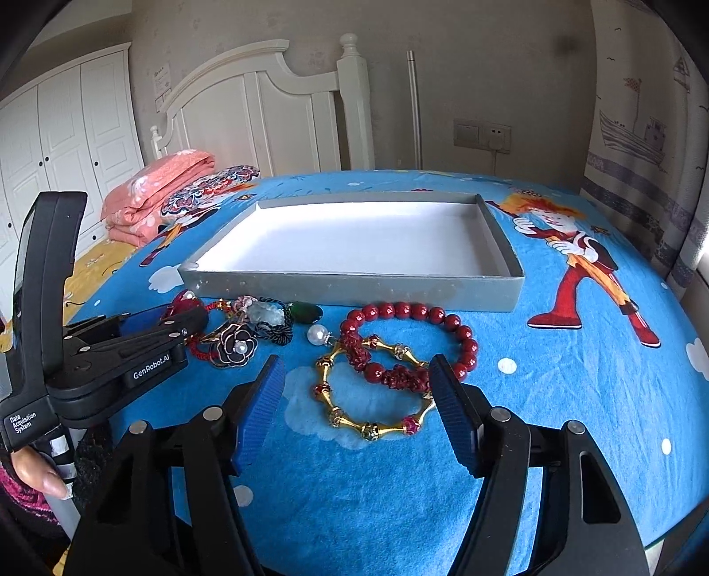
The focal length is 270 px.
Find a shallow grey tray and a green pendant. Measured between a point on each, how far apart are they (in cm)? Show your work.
Shallow grey tray: pixel (355, 248), depth ≈ 27.0 cm
Green pendant: pixel (304, 313), depth ≈ 19.9 cm
Difference across the image ≈ 7.0 cm
Depth difference = 27.0 − 19.9 = 7.1 cm
Straight-line distance = √(difference across the image² + depth difference²) = √(7.0² + 7.1²) = 10.0 cm
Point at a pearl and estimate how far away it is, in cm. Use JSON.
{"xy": [318, 335], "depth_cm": 17.5}
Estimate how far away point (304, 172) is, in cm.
96.4
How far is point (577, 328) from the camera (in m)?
0.158
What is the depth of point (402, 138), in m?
0.773
